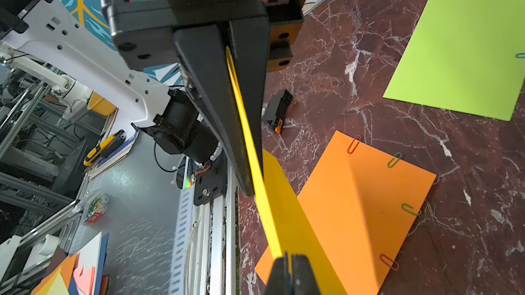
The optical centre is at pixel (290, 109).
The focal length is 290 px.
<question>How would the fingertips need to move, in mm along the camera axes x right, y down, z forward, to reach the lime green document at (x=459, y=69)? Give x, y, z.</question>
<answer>(216, -93, 269)</answer>
